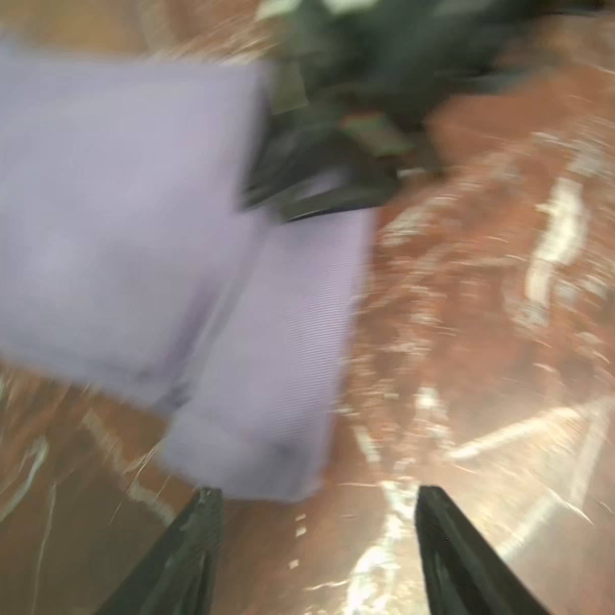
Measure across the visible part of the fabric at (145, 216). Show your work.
Real size: about 24.9 cm
Opposite edges: (65, 377), (222, 65)
Size in the image = sqrt((222 - 65)^2 + (377 - 65)^2) = 349 px
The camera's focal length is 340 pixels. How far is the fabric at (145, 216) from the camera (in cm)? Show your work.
Distance from the camera = focal length * real size / size in the image = 340 * 24.9 / 349 = 24.3 cm
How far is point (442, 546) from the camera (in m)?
0.076
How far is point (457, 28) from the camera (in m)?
0.132
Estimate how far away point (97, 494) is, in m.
0.206
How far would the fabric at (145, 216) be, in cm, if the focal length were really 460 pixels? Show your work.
Distance from the camera = focal length * real size / size in the image = 460 * 24.9 / 349 = 32.8 cm
